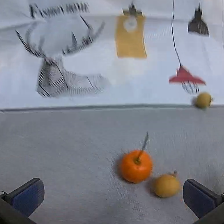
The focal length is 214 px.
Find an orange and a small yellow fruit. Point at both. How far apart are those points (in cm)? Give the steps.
Orange: at (136, 165), depth ≈ 24.8 cm
Small yellow fruit: at (167, 186), depth ≈ 23.7 cm
Offset across the image ≈ 4.2 cm
Depth offset = 24.8 - 23.7 = 1.1 cm
Straight-line distance = √(offset across the image² + depth offset²) = √(4.2² + 1.1²) = 4.3 cm
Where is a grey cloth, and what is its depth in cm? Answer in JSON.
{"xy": [34, 144], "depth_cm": 27.8}
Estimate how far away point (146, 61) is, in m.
0.412
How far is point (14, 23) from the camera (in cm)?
36.8
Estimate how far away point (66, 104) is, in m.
0.334
